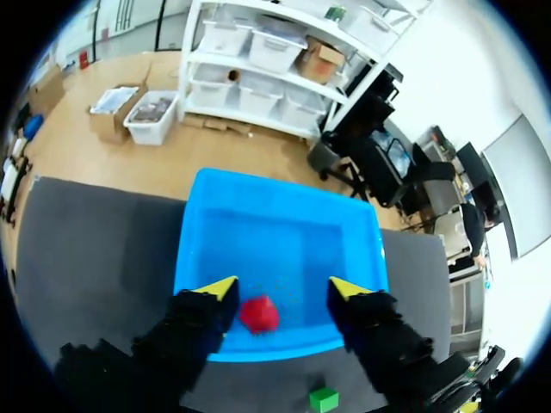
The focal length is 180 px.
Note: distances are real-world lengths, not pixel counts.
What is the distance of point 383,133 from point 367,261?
1659 millimetres

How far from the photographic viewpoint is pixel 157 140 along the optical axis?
2.978 feet

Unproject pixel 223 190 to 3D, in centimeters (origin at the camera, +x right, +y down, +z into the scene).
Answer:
(-6.2, -2.1, 18.2)

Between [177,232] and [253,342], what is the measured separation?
5.92 inches

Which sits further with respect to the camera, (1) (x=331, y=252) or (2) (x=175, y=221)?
(1) (x=331, y=252)

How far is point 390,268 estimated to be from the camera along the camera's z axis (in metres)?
0.302

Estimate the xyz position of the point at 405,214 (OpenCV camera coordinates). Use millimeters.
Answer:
(1420, 48, 1762)

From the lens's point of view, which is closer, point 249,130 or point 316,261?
point 316,261

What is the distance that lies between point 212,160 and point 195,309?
3.737 ft

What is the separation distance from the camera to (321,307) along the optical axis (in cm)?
21.8

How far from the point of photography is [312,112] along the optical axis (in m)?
1.127

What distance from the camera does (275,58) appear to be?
27.95 inches

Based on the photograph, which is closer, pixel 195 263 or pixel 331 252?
pixel 195 263

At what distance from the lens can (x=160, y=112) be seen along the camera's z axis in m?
0.896

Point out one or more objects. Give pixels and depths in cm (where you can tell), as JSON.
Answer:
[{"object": "red cube", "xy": [258, 313]}, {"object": "blue plastic box", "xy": [277, 352], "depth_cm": 11.5}]

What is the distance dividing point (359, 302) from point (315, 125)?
147.6cm

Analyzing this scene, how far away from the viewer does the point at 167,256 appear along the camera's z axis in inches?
6.85

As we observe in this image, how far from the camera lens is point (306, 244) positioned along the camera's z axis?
0.246 meters
